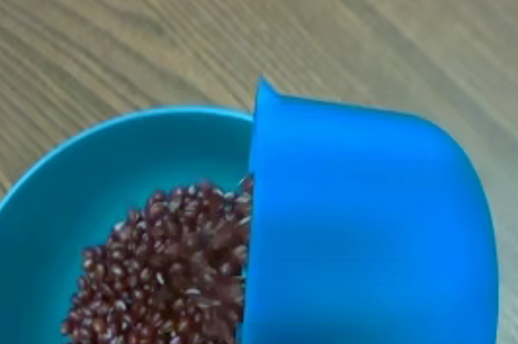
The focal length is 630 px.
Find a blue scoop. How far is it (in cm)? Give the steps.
Location: (372, 249)
Opposite edges: (247, 279), (498, 296)
Apparent size = √((498 - 247)² + (296 - 279)²) = 252 px
Actual size ≈ 4.6 cm
Depth = focal length × actual size / apparent size = 630 × 4.6 / 252 = 11.5 cm
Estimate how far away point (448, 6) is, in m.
0.34
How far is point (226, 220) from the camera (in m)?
0.28
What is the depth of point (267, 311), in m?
0.10
